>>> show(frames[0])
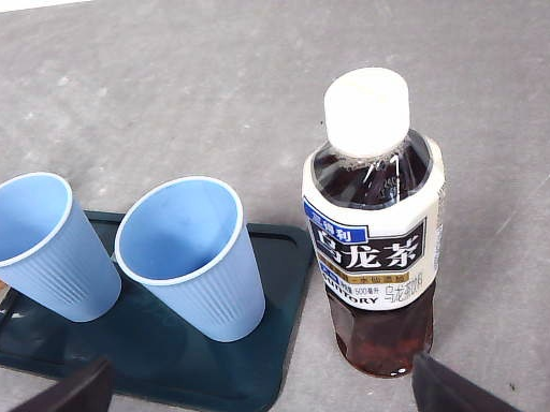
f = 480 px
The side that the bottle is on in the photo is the right.
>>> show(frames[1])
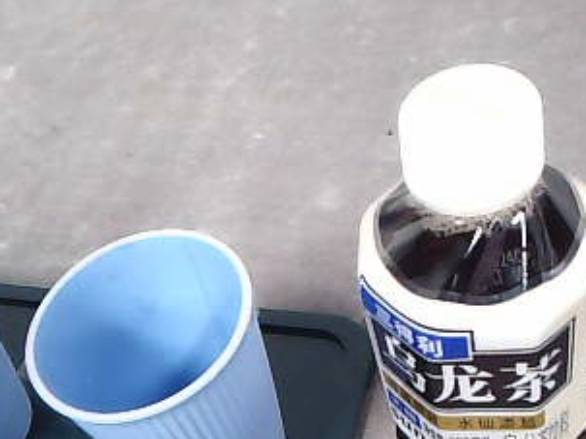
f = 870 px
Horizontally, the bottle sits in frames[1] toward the right.
